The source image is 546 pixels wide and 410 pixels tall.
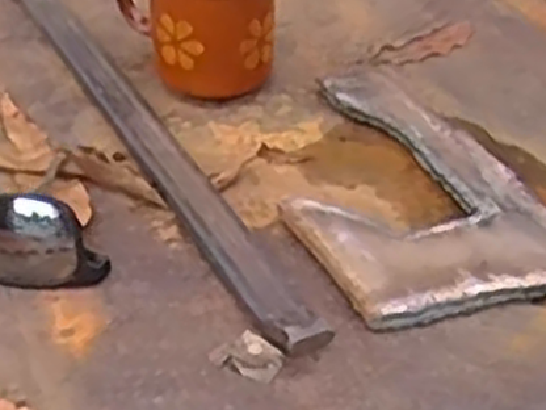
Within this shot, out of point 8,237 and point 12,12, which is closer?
point 8,237

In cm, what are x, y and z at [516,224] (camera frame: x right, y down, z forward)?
(12.9, 1.0, 52.5)

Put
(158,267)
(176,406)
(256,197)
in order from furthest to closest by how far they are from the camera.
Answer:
(256,197) → (158,267) → (176,406)

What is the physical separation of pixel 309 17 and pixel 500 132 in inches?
6.80

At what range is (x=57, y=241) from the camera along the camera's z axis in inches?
19.62

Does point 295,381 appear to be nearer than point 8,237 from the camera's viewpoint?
Yes

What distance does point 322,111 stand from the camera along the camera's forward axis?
61.3 cm

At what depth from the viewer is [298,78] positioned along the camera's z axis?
0.64 meters

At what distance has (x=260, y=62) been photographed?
60.4 centimetres

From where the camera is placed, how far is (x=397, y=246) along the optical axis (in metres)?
0.50

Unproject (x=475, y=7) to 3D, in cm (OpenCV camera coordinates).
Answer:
(15.1, -14.7, 73.5)

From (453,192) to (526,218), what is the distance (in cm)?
4.4

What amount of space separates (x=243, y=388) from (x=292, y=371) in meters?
0.02

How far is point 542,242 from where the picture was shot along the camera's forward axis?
51.4cm

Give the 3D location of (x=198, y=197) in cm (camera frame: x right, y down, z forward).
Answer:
(-3.8, -0.4, 51.7)

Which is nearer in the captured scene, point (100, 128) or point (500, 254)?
point (500, 254)

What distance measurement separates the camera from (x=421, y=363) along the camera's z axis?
44.5 cm

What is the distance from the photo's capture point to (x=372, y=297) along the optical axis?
1.533ft

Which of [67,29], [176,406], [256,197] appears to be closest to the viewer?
[176,406]

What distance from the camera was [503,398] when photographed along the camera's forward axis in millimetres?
431

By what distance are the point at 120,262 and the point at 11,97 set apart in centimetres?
16.9

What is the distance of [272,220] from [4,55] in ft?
0.78

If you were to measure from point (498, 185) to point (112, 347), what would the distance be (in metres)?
0.23
